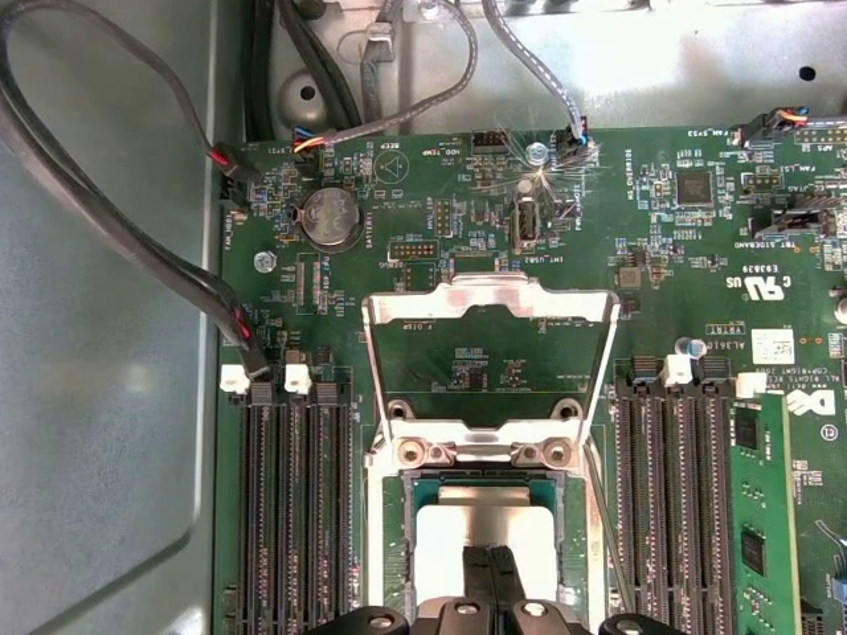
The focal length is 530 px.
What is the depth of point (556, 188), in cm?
17.7
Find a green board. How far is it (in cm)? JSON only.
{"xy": [437, 199], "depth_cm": 18.1}
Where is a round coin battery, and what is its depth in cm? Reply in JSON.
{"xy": [332, 216], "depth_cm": 17.8}
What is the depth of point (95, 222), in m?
0.10
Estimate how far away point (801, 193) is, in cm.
17.2
